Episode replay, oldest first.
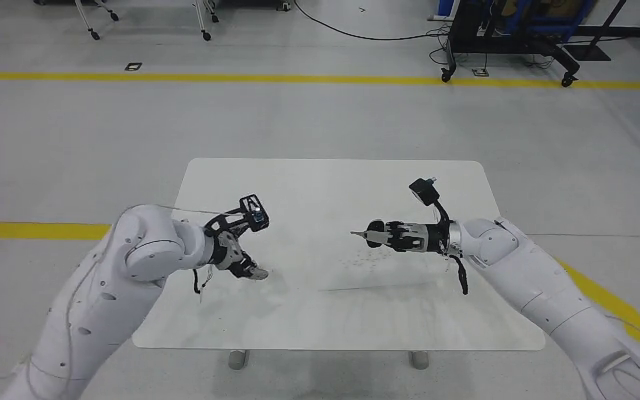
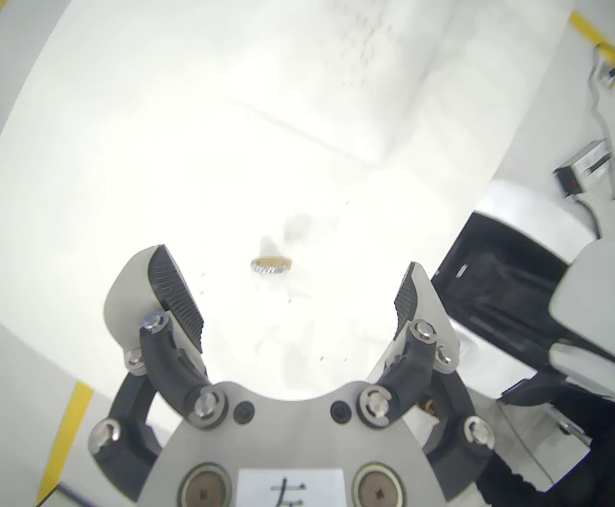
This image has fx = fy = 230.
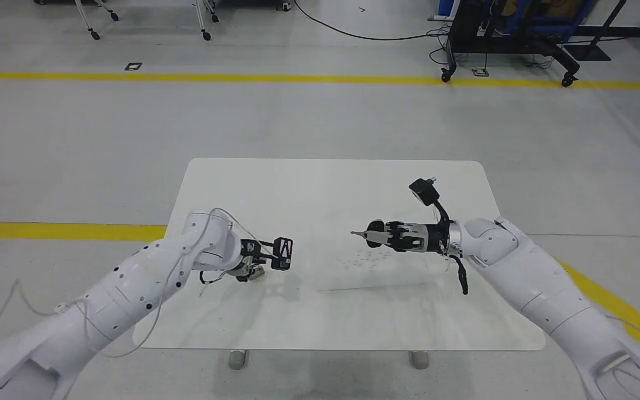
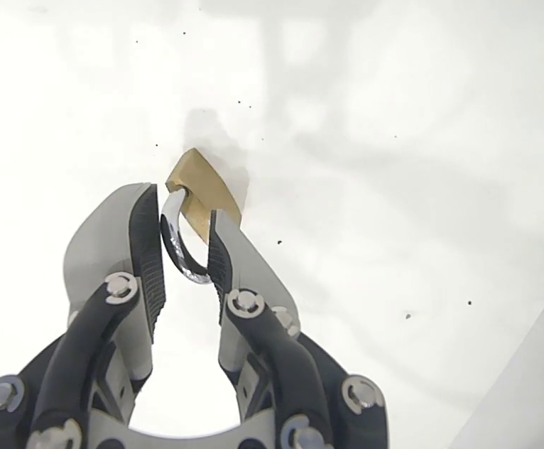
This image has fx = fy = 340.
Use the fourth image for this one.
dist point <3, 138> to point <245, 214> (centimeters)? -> approx 13.9 cm
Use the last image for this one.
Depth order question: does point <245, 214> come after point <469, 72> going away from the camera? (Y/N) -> Y.
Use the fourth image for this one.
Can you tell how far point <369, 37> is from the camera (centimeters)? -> 14.0 cm.
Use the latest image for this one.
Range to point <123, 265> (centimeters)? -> It's 8.4 cm away.
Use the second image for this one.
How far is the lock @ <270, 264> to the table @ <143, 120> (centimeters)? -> Around 23.2 cm.
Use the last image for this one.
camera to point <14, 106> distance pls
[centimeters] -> Somewhere near 14.6 cm.
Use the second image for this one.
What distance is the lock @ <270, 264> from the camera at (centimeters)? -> It's 25.8 cm away.
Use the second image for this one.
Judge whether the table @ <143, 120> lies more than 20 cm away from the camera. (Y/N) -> Y.
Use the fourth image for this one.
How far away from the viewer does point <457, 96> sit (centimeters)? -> Estimated at 15.4 cm.
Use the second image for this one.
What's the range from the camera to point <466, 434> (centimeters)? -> Maybe 6.2 cm.
